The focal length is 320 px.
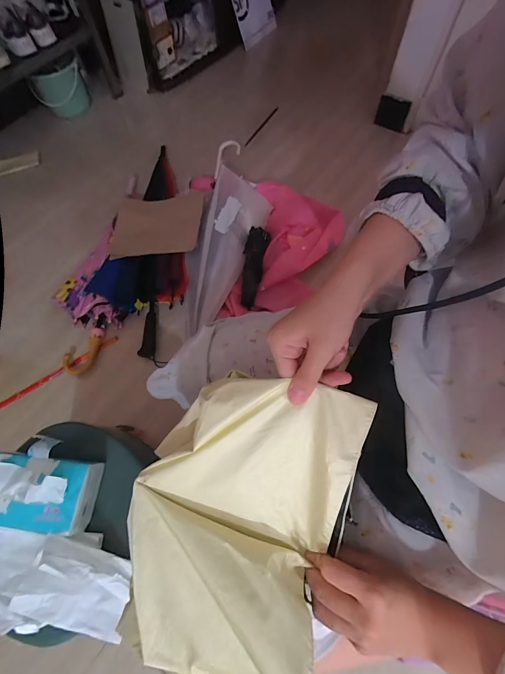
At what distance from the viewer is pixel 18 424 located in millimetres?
781

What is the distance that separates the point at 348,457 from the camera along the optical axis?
0.945ft

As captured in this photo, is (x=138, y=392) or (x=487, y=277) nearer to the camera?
(x=487, y=277)

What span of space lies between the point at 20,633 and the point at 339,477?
428mm

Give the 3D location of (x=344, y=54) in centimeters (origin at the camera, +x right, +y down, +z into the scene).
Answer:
(32.2, -98.8, 110.6)

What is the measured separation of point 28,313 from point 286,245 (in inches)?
32.56

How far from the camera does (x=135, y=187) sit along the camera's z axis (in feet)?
3.48

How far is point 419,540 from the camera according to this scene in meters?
0.32

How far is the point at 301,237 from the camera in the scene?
2.932 ft

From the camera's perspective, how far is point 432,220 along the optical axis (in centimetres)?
26.5

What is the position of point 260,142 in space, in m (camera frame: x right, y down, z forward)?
(0.029, -0.714, 1.161)

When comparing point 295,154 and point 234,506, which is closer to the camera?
point 234,506

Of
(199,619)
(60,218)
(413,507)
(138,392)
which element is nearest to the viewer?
(199,619)

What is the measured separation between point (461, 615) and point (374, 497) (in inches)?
4.29

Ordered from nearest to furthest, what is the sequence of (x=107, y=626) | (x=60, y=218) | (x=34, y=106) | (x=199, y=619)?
(x=199, y=619)
(x=107, y=626)
(x=60, y=218)
(x=34, y=106)

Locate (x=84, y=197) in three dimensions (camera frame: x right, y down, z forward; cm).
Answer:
(-58.7, -48.8, 110.5)

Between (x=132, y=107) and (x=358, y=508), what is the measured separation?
64.32 inches

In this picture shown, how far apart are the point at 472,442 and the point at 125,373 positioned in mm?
758

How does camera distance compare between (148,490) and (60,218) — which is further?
(60,218)

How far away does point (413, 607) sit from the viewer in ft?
0.87

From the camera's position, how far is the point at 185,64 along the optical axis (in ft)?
4.18

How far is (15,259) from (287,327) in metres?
1.09

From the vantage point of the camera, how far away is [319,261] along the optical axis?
875mm
